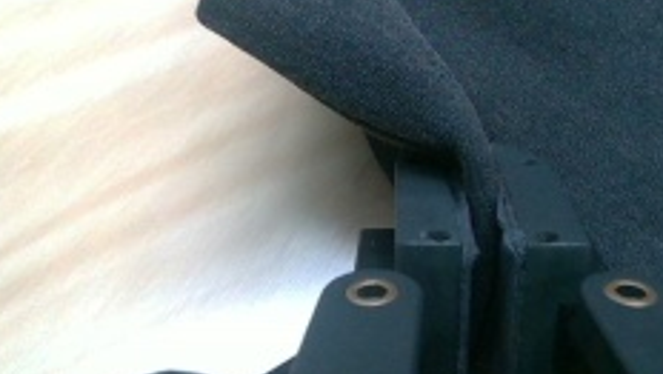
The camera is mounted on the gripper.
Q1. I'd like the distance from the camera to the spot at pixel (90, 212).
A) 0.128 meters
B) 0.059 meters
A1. A

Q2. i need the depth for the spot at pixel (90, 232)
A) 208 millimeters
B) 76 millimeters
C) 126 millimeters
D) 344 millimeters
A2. C

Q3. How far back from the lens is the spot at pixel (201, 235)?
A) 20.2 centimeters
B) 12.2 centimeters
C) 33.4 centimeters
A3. B

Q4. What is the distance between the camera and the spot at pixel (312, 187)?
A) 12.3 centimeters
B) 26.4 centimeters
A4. A

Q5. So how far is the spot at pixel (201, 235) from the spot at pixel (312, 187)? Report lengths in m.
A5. 0.023 meters

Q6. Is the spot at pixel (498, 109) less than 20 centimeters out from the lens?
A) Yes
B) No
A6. A

